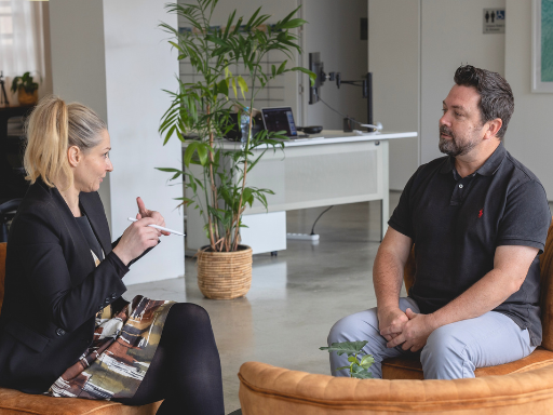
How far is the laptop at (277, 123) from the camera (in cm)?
579.7
